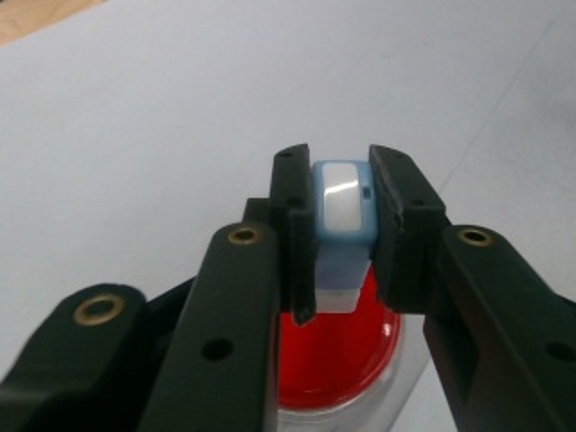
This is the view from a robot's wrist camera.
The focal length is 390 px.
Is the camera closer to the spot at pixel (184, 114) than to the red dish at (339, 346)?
no
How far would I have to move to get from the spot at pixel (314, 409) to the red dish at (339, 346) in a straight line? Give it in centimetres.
Looks like 2.4 centimetres.
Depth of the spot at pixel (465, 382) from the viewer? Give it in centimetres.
6.7 centimetres or so.
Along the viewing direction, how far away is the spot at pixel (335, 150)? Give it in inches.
8.8 inches or so.
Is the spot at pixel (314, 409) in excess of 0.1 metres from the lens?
yes
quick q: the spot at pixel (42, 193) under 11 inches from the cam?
yes
